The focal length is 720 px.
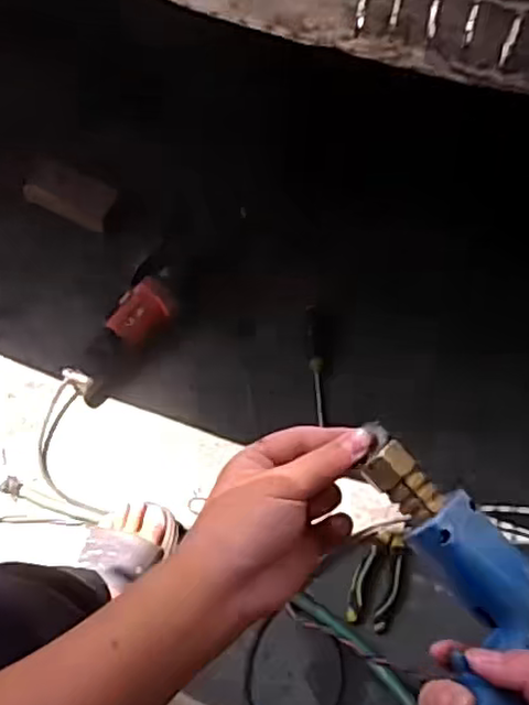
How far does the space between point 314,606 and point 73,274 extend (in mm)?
667

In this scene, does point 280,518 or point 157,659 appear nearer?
point 157,659

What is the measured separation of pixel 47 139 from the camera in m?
1.297

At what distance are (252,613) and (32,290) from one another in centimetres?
91.1

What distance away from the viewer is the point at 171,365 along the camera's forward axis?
1075 mm

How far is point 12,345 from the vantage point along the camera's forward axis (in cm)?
112.2

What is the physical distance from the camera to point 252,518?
39.0cm

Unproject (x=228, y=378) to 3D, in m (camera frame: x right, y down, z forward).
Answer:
(-0.056, 0.048, 1.082)

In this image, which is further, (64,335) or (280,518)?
(64,335)

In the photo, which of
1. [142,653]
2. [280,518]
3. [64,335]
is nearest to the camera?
[142,653]

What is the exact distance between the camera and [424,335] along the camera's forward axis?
1177 millimetres

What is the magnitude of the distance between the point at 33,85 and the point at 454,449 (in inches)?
35.73

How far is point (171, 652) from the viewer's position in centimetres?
36.1

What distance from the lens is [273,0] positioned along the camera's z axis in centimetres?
51.5

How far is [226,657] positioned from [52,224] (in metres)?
0.780

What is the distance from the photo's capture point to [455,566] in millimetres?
393

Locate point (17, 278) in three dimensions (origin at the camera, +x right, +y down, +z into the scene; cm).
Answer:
(-40.7, -11.1, 119.0)

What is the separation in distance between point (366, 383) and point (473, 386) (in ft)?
0.588

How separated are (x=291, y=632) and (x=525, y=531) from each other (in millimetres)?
352

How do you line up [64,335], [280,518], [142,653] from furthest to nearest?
[64,335] > [280,518] > [142,653]

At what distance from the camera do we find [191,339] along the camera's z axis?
1.086 meters

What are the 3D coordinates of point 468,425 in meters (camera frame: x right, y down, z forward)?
(0.303, 0.121, 1.113)
